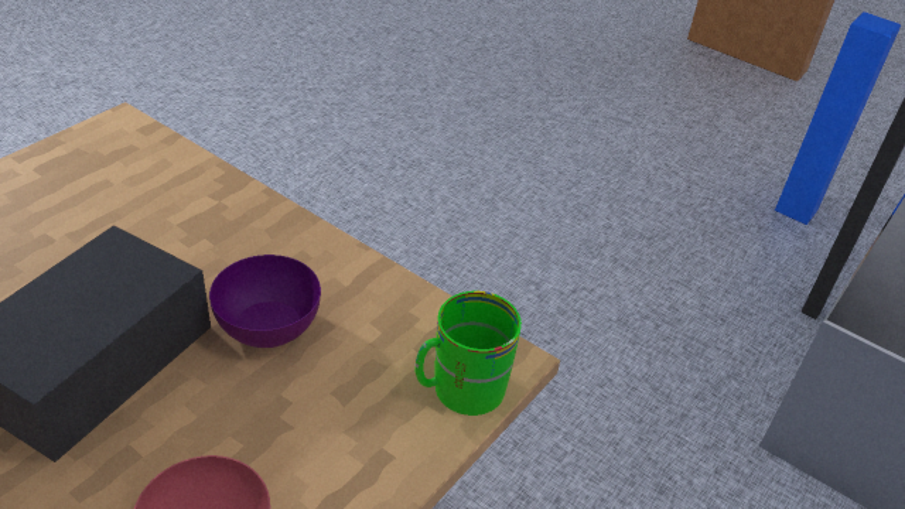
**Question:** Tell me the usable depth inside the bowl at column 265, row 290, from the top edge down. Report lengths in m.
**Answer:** 0.059

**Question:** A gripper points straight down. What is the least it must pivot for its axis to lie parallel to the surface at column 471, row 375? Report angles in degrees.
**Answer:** 2

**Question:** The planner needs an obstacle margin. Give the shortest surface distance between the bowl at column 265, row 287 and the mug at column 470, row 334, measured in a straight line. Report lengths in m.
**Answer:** 0.152

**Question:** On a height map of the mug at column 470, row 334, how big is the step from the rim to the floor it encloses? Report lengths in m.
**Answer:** 0.115

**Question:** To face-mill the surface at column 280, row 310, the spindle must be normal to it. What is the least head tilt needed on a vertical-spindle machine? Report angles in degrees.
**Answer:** 2

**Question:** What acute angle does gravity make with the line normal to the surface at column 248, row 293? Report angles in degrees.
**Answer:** 53

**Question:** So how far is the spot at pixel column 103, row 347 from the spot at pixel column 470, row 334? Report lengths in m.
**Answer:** 0.424

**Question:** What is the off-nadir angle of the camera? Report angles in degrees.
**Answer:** 49

